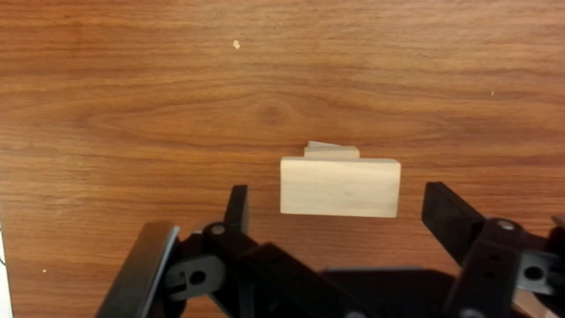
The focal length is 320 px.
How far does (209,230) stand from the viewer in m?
0.11

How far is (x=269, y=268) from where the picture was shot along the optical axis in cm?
8.7

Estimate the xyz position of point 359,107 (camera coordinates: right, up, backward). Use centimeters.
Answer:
(5.2, 3.6, -22.1)

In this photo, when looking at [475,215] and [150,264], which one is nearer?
[150,264]

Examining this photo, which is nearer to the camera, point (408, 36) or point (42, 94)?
point (408, 36)

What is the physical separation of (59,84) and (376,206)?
0.23m

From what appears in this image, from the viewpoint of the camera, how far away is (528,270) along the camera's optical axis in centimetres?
11.4

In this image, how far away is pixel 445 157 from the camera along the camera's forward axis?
0.22m

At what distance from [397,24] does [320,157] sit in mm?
107

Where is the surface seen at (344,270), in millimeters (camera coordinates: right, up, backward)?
(18, -32, -95)

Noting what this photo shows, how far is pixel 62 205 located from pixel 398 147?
0.821 feet

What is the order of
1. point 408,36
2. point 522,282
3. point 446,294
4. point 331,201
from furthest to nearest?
point 408,36 > point 331,201 > point 522,282 > point 446,294

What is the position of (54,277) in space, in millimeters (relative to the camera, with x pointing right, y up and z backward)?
(-179, -92, -255)

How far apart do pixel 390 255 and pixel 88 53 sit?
259mm

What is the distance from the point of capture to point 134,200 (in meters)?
0.24

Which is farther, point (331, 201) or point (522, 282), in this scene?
point (331, 201)

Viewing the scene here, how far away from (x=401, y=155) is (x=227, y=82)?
0.429 ft

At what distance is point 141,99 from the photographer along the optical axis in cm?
22.9

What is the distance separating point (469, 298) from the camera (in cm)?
7.4

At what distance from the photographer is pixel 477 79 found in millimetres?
213

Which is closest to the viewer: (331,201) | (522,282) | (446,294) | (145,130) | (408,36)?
(446,294)

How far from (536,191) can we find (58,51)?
0.35 metres

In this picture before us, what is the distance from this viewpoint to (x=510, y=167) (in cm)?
22.0
